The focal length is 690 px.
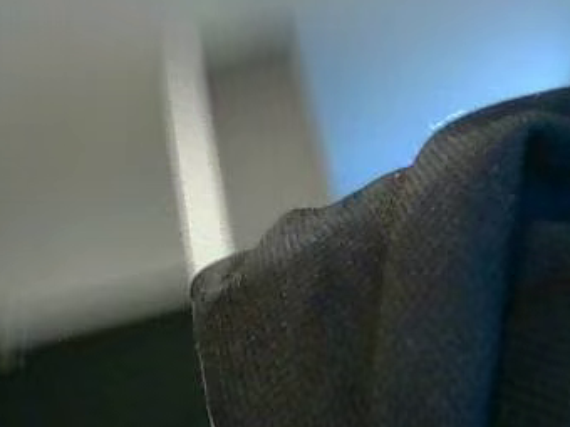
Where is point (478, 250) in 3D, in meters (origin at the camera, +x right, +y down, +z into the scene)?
(0.019, 0.004, 0.069)

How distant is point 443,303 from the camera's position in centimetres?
6.8

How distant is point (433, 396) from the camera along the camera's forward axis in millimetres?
67

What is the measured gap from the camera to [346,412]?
2.84 inches

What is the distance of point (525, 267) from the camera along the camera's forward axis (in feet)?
0.231

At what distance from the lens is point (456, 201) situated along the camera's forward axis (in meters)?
0.070

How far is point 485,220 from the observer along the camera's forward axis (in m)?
0.069

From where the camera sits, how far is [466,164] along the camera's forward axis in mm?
71

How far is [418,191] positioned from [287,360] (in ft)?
0.077

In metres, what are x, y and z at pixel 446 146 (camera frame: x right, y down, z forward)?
(0.018, -0.007, 0.074)

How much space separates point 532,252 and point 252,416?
35mm

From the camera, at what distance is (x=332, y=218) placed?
3.16 inches

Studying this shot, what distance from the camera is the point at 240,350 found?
0.079m

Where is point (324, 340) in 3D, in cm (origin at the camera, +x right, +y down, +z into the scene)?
(0.4, 1.4, 7.5)
